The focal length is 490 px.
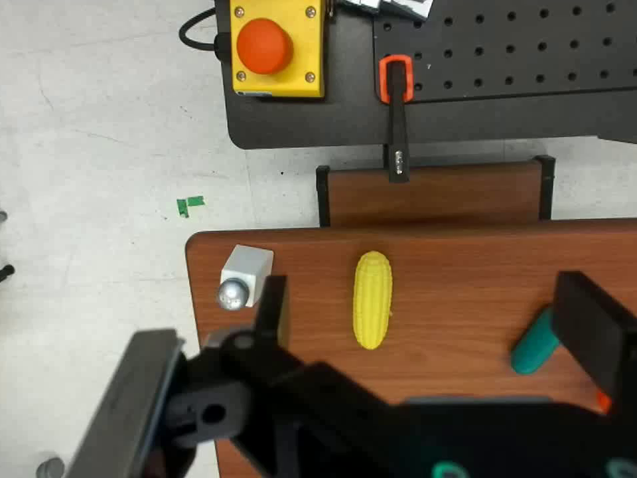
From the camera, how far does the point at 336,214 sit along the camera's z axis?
108.6 centimetres

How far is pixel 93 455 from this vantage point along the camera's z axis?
8.3 centimetres

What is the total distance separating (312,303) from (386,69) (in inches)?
8.67

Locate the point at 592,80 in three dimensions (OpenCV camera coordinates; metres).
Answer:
(0.221, -0.128, 0.385)

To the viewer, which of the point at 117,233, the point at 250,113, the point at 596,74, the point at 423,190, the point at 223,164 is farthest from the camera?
the point at 117,233

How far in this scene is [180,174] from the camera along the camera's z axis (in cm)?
126.4

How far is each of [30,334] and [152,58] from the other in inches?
36.31

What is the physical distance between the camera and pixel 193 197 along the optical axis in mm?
1278

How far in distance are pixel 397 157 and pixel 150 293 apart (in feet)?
3.78

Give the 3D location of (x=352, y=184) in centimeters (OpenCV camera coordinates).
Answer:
(7.5, -11.9, 106.0)

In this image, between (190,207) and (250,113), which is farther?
(190,207)

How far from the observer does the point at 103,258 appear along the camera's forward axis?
1385 millimetres

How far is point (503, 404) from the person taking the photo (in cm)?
9.5

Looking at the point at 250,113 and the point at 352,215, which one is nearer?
the point at 250,113

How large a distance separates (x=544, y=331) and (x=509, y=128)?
178 mm

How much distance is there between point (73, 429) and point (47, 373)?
21.2 cm

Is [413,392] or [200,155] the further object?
[200,155]

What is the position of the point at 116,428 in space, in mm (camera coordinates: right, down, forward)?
(-36, 34, 88)

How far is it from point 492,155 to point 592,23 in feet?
2.47

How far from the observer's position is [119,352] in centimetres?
148.4

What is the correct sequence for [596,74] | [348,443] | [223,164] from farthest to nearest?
[223,164]
[596,74]
[348,443]

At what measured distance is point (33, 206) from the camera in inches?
53.79

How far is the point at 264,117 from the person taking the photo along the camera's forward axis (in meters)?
0.45
